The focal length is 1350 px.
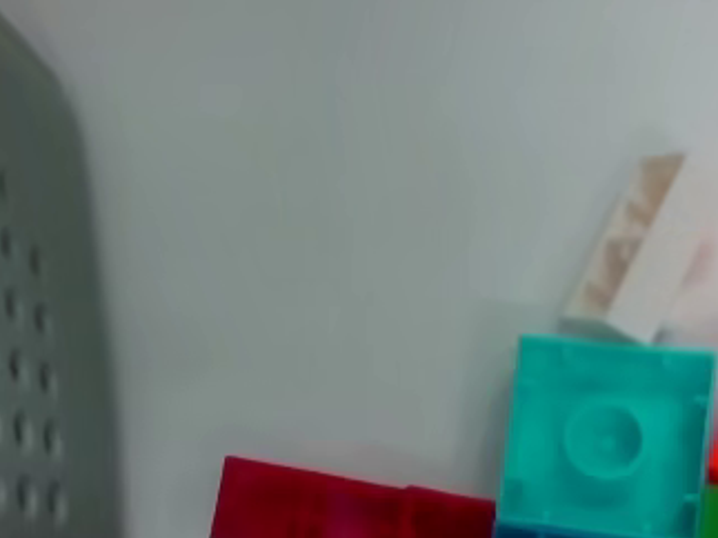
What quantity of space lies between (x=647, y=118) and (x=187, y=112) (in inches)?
3.41

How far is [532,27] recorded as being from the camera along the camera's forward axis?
0.25 m

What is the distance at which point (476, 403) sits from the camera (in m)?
0.24

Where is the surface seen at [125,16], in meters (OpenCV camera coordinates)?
(-0.047, -0.051, 0.275)

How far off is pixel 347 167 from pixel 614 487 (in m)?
0.08

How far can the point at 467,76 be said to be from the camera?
25.4cm

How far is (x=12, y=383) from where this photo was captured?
20.6cm

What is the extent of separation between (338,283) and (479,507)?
0.05 meters

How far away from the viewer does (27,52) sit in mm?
245

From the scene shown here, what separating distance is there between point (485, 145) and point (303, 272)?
0.04 metres

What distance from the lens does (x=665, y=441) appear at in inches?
8.80

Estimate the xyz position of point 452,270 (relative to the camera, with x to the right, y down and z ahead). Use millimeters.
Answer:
(17, 0, 245)

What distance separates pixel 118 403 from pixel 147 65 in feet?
0.23

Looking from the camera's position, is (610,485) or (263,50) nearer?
(610,485)

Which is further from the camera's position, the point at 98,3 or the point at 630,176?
the point at 98,3

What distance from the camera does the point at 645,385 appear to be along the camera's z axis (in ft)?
0.74

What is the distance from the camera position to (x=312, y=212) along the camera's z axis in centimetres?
25.4

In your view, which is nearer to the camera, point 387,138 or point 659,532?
point 659,532

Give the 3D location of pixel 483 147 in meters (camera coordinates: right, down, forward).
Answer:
(0.022, -0.022, 0.249)

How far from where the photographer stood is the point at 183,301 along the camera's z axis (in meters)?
0.26

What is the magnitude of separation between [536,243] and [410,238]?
0.074 feet
